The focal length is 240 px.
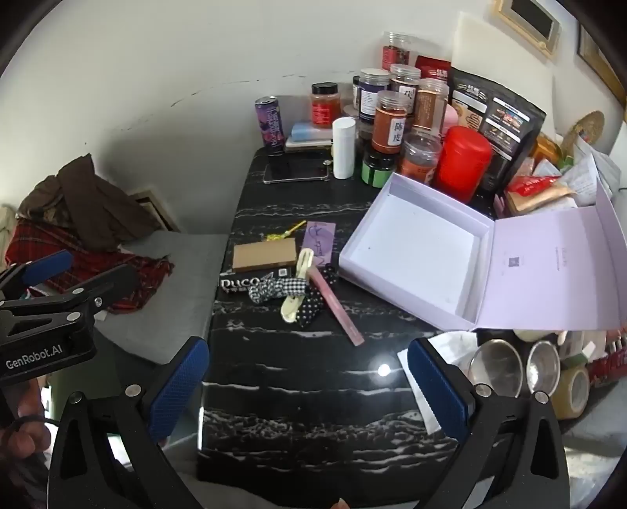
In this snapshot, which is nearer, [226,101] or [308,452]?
[308,452]

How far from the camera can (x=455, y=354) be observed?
292 mm

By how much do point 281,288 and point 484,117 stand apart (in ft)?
1.739

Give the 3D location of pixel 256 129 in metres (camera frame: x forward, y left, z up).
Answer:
(0.552, 0.139, 0.365)

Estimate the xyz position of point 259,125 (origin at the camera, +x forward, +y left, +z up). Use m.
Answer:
(0.542, 0.130, 0.370)

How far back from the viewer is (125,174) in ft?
2.106

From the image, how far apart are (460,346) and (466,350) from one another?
0.043 ft

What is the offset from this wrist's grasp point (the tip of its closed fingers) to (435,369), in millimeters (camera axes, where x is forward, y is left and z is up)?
(-51, -48, -4)

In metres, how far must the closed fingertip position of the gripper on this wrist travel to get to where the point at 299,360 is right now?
0.212

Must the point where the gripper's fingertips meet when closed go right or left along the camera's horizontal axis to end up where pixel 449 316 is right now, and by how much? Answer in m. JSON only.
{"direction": "right", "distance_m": 0.187}

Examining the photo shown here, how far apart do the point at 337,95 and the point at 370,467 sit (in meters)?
0.678

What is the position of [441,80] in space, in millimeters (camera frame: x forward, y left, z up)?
(362, -302, 427)

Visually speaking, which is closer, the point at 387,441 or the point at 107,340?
the point at 387,441

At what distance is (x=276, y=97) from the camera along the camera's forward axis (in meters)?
0.462

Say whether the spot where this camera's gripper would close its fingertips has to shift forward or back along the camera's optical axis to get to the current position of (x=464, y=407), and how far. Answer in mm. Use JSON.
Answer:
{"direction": "back", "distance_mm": 74}

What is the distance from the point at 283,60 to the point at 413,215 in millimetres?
448

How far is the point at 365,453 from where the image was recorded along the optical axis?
24.2cm

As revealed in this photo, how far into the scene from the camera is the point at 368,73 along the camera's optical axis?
1.065 ft

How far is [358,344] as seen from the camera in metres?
0.314

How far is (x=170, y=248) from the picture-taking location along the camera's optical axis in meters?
0.790

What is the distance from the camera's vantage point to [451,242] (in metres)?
0.390

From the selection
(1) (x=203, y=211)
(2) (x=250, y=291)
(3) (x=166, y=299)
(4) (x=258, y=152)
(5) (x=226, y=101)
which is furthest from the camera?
(1) (x=203, y=211)

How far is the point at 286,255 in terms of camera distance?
1.192 ft

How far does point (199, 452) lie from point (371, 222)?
0.479 metres

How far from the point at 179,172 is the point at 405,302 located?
75.6 centimetres

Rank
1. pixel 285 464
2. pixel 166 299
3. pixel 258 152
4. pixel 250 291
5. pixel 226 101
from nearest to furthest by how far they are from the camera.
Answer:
pixel 285 464
pixel 250 291
pixel 226 101
pixel 258 152
pixel 166 299

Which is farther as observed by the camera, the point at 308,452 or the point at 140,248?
the point at 140,248
